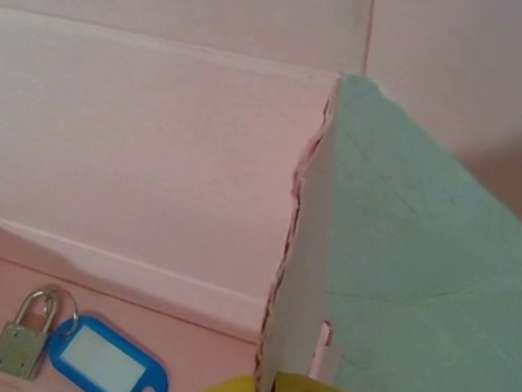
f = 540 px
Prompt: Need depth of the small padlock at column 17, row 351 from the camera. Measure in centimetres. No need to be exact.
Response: 20 cm, roughly.

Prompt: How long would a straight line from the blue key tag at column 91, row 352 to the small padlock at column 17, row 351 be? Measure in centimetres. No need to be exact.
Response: Straight line: 3 cm.

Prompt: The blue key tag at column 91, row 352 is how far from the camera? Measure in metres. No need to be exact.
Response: Roughly 0.19 m from the viewpoint.

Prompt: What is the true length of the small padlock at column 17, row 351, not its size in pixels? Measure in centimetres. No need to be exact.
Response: Around 3 cm, longest side.

